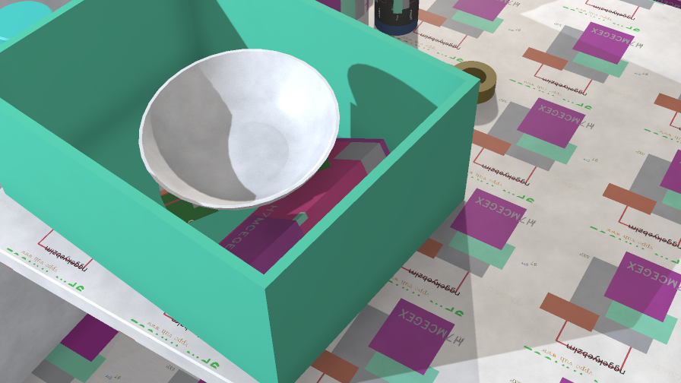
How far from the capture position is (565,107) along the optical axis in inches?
40.80

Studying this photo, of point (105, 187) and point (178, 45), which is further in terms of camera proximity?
point (178, 45)

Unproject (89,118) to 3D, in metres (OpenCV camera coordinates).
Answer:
(-0.285, -0.082, 0.998)

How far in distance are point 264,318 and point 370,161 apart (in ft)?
0.729

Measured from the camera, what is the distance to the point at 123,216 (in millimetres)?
766

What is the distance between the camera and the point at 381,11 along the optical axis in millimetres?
1112

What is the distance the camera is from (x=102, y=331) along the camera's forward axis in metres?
1.778

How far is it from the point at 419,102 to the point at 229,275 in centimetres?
29.4

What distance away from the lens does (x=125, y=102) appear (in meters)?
1.034

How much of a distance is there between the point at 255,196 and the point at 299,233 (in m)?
0.052

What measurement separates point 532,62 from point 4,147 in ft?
2.042

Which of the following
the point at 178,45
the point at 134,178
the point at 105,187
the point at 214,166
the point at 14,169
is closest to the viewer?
the point at 105,187

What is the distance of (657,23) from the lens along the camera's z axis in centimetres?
113.7

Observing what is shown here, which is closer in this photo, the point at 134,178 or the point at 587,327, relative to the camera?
the point at 587,327

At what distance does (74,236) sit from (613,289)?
0.543m

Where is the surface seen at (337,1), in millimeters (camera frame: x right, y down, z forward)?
(-4, -220, 1019)

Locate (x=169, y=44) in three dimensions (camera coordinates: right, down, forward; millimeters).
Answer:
(-203, -175, 1048)

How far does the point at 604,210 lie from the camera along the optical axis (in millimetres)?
931

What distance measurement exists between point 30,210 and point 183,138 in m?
0.219

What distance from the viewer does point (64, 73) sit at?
936mm

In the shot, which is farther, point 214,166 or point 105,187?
point 214,166

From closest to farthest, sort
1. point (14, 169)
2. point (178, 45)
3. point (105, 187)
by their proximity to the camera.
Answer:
point (105, 187)
point (14, 169)
point (178, 45)

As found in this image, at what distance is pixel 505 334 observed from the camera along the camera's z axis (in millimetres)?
832
